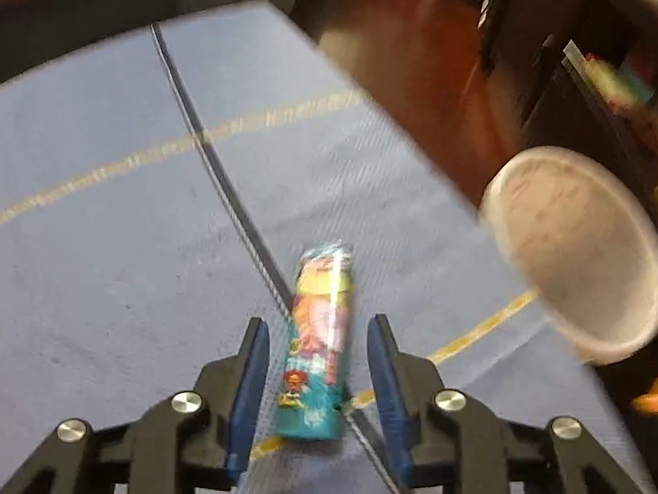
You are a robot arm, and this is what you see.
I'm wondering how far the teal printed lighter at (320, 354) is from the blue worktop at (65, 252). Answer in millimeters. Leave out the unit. 130
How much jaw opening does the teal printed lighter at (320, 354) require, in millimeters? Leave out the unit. 23
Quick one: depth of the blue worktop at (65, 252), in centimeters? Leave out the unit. 16.0
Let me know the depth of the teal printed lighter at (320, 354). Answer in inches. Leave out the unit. 5.3
